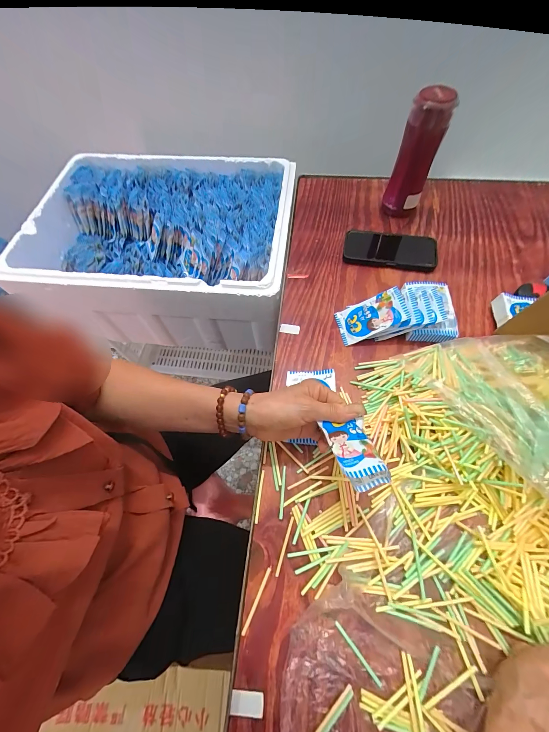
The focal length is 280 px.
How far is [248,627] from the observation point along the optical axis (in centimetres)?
29.4

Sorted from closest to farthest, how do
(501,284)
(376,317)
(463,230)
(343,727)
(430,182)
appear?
(343,727) → (376,317) → (501,284) → (463,230) → (430,182)

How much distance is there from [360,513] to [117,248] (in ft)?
2.62

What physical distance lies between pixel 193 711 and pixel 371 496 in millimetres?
573

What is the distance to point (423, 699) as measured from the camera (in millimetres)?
262

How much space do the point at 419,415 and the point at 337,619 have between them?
24.7 cm

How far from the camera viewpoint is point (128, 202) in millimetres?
663

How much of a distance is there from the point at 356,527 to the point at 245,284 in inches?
16.05

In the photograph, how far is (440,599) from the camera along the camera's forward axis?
29.7 centimetres

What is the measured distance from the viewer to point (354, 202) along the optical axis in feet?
2.00

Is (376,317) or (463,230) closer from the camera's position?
(376,317)

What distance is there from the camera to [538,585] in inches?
11.30

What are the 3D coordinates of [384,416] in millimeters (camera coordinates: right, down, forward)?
(151, 69, 384)

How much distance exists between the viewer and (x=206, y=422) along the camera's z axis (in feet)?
1.08

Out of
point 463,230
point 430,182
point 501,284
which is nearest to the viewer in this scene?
point 501,284

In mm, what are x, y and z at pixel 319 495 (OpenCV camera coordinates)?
(57, 163, 351)

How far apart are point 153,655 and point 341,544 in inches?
12.02

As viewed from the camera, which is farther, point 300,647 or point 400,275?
point 400,275

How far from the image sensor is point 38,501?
22.3cm

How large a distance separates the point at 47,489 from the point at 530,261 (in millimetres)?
780

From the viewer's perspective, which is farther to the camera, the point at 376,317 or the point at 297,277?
the point at 297,277

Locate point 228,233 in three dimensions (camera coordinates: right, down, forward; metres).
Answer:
(-0.103, -0.297, 0.626)

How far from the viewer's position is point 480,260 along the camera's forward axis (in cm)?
51.7
